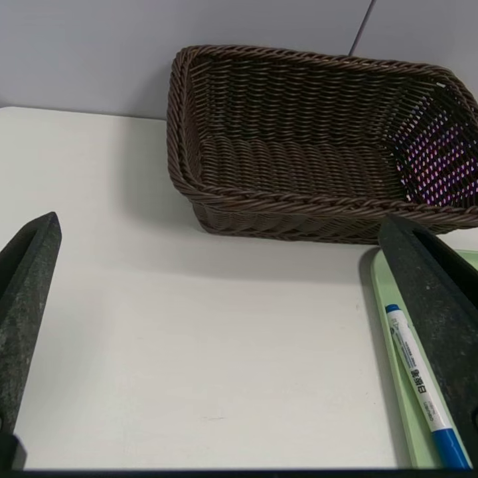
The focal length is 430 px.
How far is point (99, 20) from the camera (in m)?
0.426
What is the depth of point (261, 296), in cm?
39.7
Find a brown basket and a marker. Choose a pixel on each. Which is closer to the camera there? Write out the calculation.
Brown basket: at (322, 141), depth ≈ 50.2 cm
Marker: at (428, 397), depth ≈ 34.1 cm
Comparison: 34.1 < 50.2
Closer to the camera: marker
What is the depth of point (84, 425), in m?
0.324
